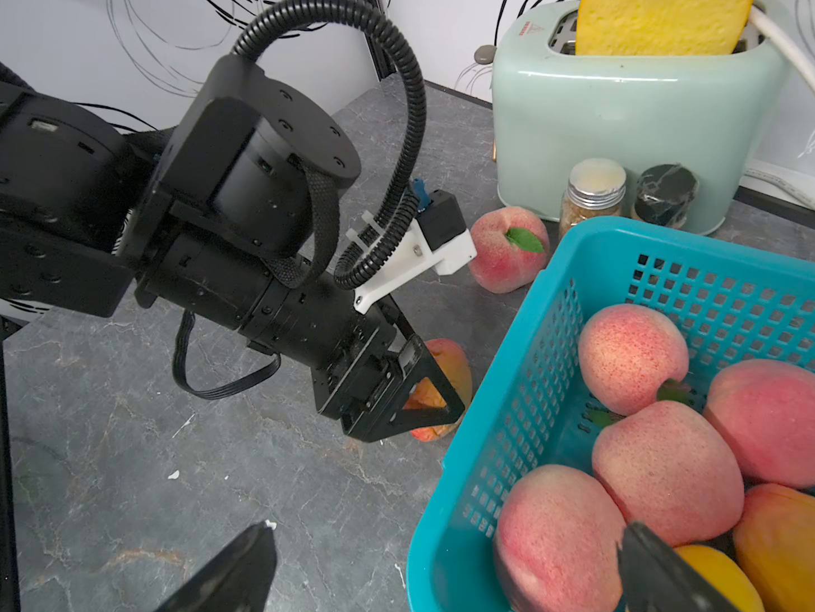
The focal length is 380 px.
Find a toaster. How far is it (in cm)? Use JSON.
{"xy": [629, 129], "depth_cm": 30.2}
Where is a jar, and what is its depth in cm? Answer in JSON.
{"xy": [592, 193], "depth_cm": 28.3}
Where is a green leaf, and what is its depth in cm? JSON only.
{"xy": [526, 240], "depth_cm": 33.0}
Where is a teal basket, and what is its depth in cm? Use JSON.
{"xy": [507, 357], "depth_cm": 23.3}
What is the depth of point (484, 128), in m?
0.555
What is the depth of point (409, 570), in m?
0.181
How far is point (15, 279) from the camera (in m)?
0.150
